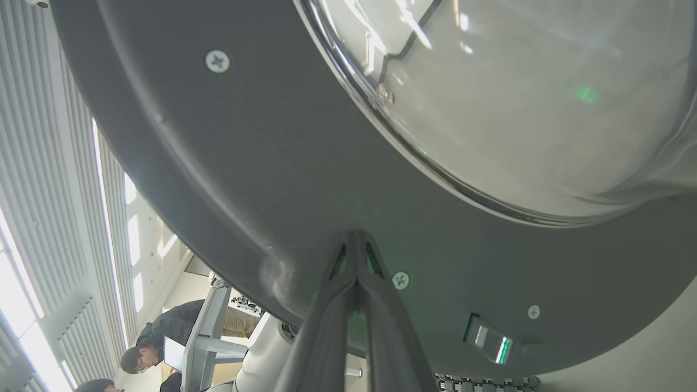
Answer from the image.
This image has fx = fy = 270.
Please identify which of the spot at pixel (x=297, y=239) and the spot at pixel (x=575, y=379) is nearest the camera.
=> spot at pixel (x=297, y=239)
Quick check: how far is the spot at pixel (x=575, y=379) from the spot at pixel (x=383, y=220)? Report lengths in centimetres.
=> 55.5
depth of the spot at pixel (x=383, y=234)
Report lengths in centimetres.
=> 11.8
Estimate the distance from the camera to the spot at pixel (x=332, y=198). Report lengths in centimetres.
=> 11.3
